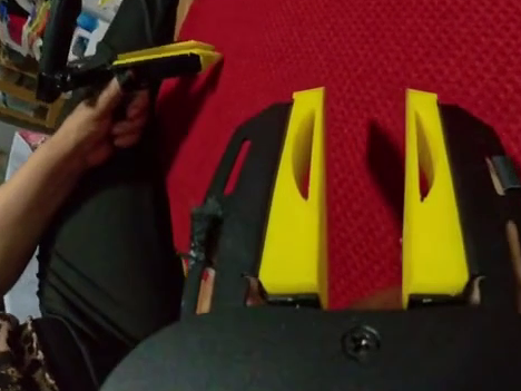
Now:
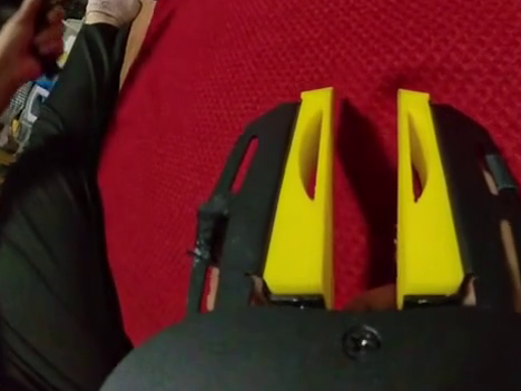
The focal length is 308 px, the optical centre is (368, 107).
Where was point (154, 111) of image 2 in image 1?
[220, 40]
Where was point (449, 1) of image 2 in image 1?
out of view
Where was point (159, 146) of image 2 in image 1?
[227, 70]
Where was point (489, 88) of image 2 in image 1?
out of view
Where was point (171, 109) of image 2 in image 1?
[240, 37]
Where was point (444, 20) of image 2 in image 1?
out of view
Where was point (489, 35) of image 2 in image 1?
out of view
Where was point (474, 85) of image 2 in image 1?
out of view
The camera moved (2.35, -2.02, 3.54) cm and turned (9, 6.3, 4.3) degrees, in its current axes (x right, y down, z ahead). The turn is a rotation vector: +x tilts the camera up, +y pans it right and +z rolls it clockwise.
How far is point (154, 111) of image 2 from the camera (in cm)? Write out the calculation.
Match in image 1: (220, 40)
Lens distortion: too large to triangulate
Estimated depth ≈ 33.8 cm
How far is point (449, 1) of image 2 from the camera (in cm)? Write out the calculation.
Match in image 1: out of view, so can't triangulate
Estimated depth ≈ 19.7 cm
